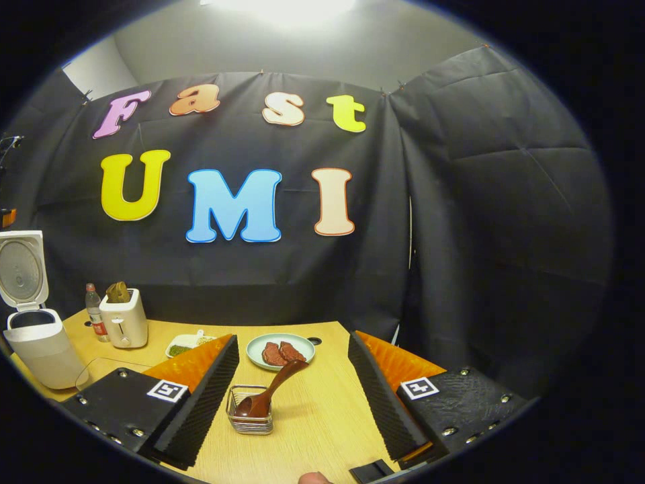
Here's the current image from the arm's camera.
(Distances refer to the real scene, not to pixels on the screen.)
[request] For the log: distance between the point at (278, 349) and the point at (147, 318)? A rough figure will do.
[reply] About 55 cm apart.
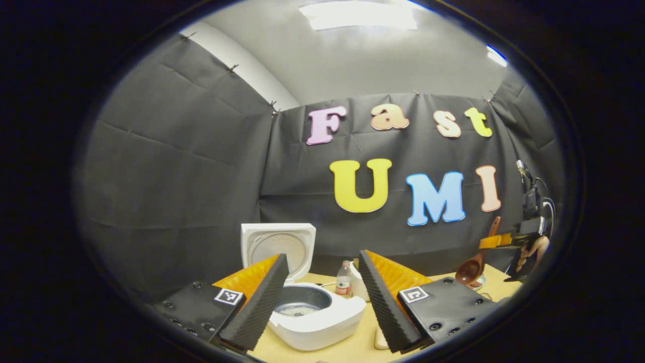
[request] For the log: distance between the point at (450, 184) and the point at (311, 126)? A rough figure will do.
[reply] About 107 cm apart.
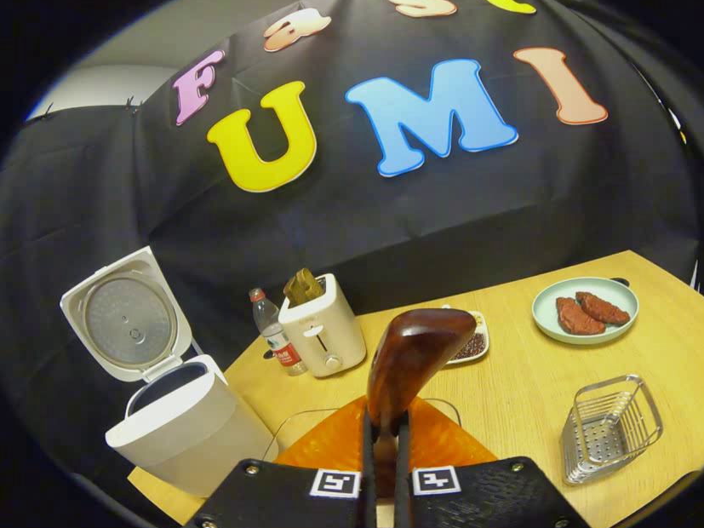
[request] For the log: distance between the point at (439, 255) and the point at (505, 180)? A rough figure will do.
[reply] About 25 cm apart.
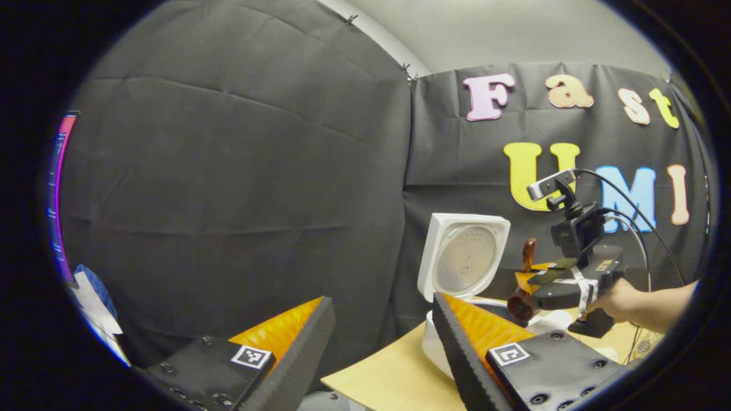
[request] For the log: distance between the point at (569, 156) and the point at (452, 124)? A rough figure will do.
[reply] About 66 cm apart.
